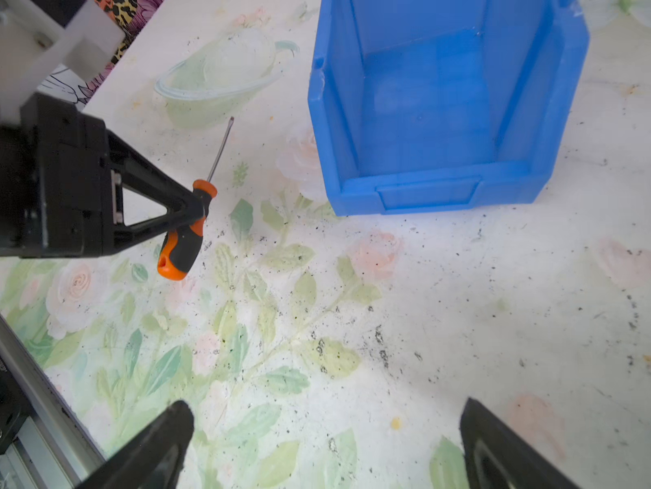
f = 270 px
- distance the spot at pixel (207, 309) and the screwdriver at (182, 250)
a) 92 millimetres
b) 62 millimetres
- a)
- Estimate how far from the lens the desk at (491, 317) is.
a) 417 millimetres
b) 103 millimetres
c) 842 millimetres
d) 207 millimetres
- d)
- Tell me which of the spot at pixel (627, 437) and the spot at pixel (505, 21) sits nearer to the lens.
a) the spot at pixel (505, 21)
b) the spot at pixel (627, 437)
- b)
